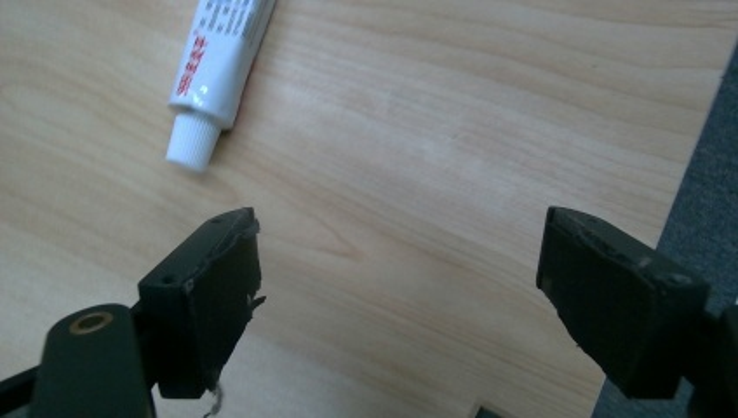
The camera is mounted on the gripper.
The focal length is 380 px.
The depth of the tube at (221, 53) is 12.6 centimeters.
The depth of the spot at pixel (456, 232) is 13.8 centimeters.
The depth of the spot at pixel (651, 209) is 13.8 centimeters.
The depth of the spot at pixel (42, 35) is 14.7 centimeters.
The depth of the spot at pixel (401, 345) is 13.5 centimeters.
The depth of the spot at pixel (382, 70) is 14.3 centimeters.
